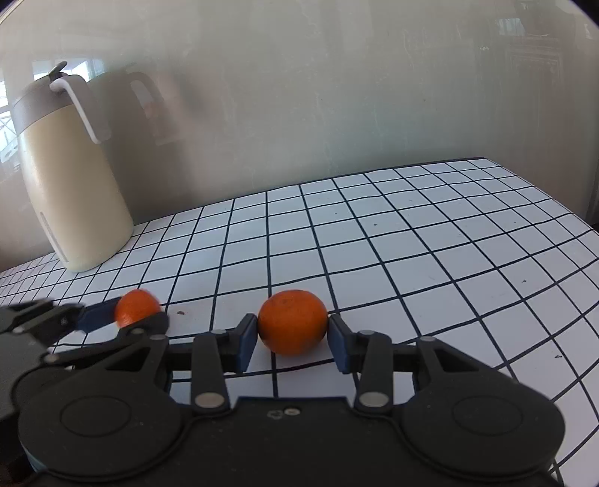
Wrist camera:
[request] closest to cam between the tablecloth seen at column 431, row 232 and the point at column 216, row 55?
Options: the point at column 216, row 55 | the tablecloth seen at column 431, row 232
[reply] the tablecloth seen at column 431, row 232
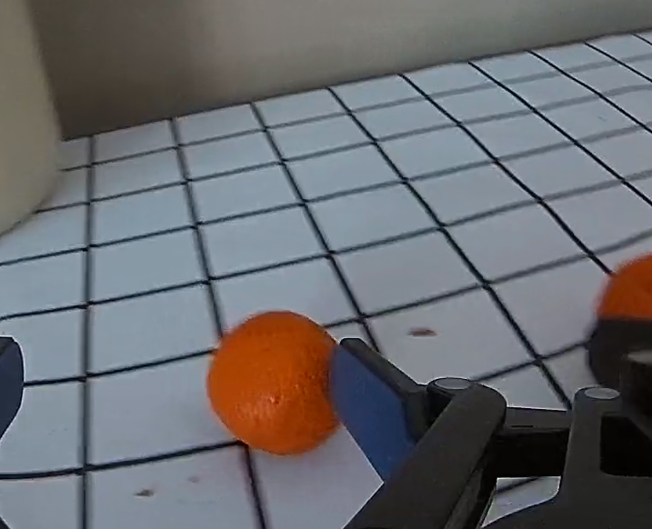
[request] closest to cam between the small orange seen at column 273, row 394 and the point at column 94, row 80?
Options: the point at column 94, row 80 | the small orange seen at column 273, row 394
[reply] the small orange seen at column 273, row 394
